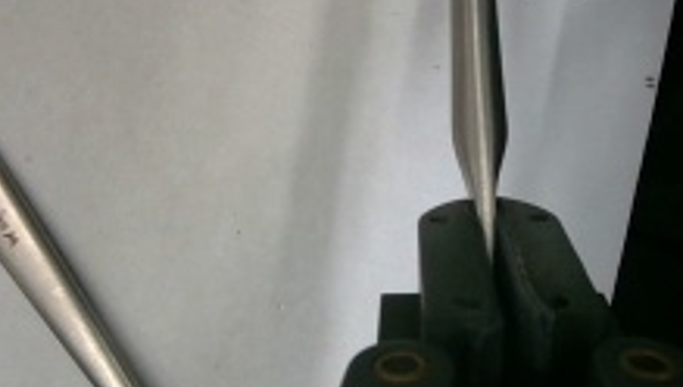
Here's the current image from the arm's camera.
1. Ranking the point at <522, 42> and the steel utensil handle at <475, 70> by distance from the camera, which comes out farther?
The point at <522, 42>.
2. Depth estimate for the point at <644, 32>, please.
15.9 cm.
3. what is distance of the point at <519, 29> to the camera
16.2 cm.
